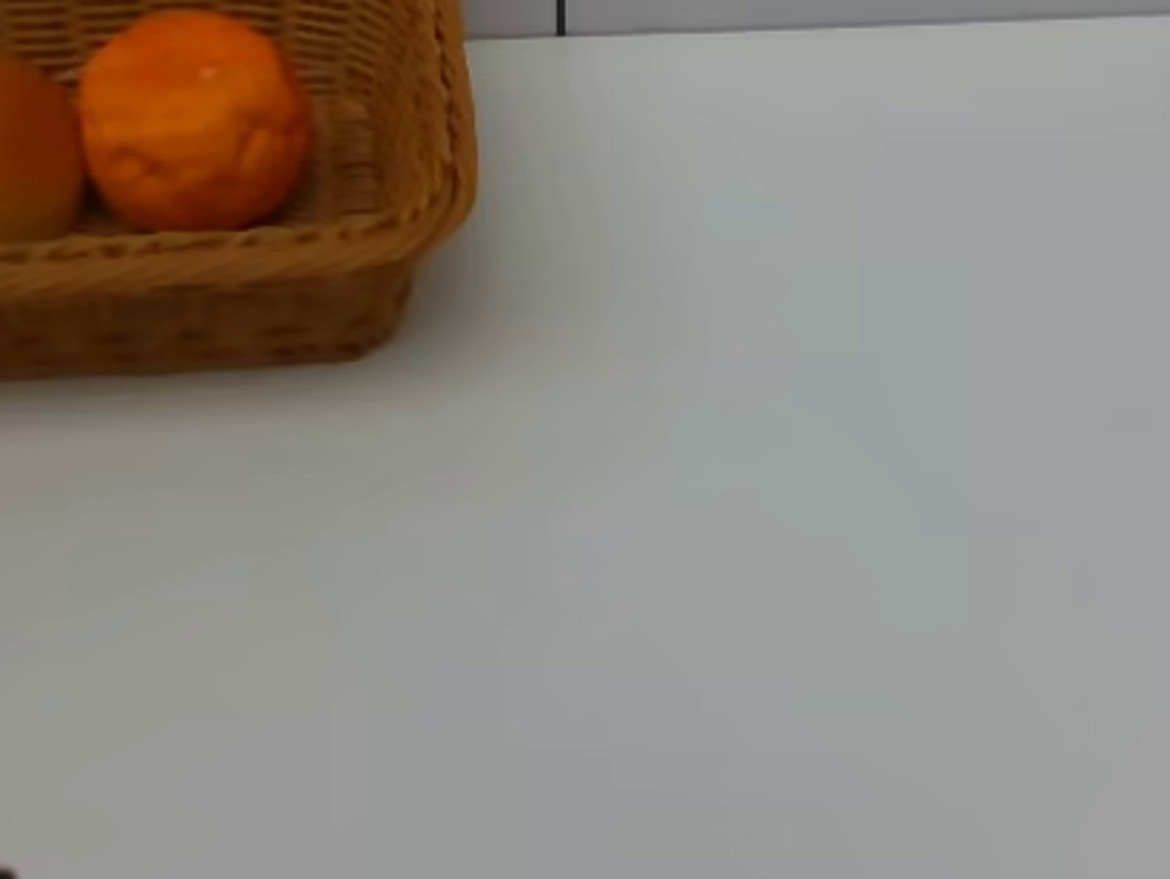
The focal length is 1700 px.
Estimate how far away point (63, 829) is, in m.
0.422
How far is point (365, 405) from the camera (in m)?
0.520
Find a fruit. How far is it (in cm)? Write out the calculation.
Pixel: (199, 125)
Edge pixels: (83, 121), (309, 121)
Apparent size = 309 - 83 = 226 px
Real size: about 6.8 cm
Depth = focal length * real size / apparent size = 1700 * 6.8 / 226 = 51.2 cm
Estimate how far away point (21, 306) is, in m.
0.484
